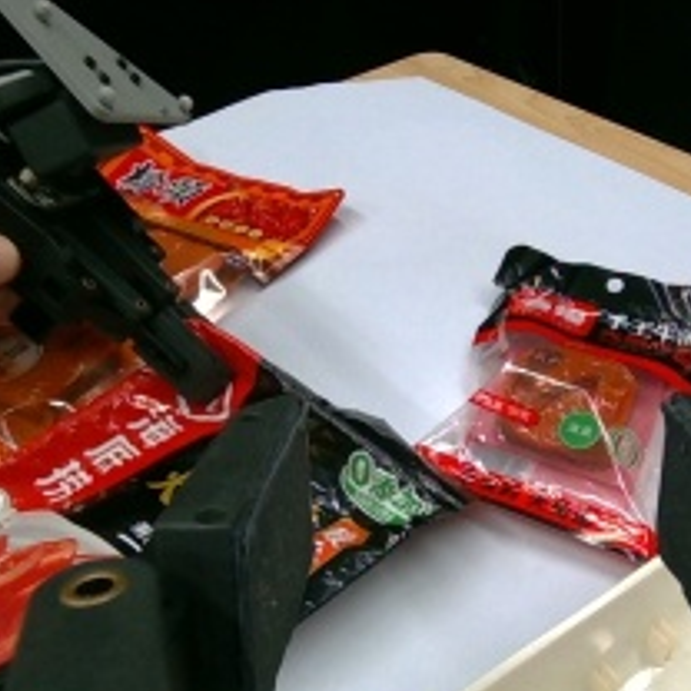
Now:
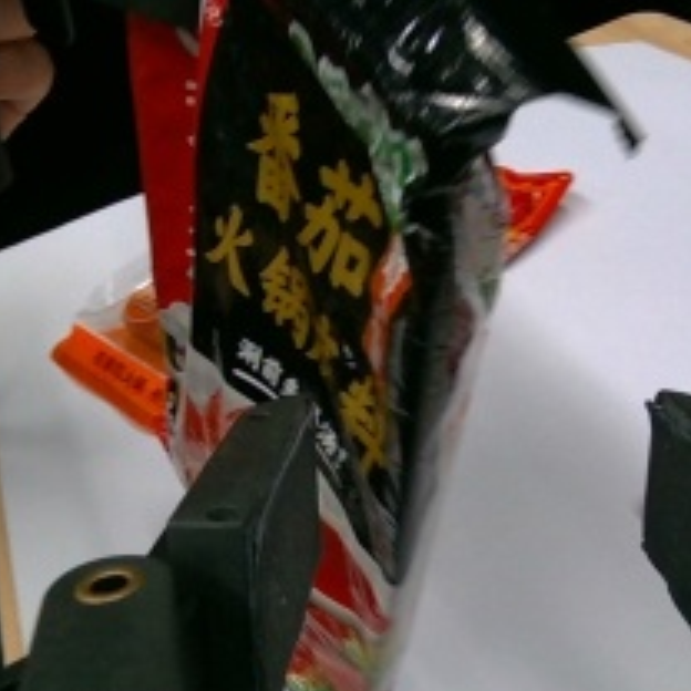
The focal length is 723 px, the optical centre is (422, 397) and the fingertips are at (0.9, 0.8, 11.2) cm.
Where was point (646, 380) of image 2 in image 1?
[399, 368]
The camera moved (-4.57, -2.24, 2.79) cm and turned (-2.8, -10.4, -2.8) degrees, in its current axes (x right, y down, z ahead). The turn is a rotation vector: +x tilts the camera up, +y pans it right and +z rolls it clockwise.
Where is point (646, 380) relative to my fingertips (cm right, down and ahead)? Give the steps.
Match in image 1: (399, 368)
Lens distortion: small
With the camera's turn undone = (399, 368) rotated by (2.8, 10.4, 2.8) degrees = (534, 334)
Disparity in x = 534 − 646 = -112 px
Pixels from centre = 534 − 422 = 112 px
Depth = (focal length × move right − pixels from centre × move ahead) ÷ disparity = (723 × (-4.57) − 112 × 2.79) ÷ (-112) = (-3304.11 − 312.48) ÷ (-112) = -3616.59 ÷ (-112) = 32.3 cm
Right of the camera = (x − centre x) × depth ÷ focal length = (646 − 422) × 32.3 ÷ 723 = 10.0 cm
Down from the camera = (y − centre y) × depth ÷ focal length = (380 − 397) × 32.3 ÷ 723 = -0.8 cm
Offset = (right, down, depth) − fingertips = (10.0, -0.8, 32.3) − (0.9, 0.8, 11.2) = (9.1, -1.6, 21.1) cm
Is that point where the fingertips would close? no
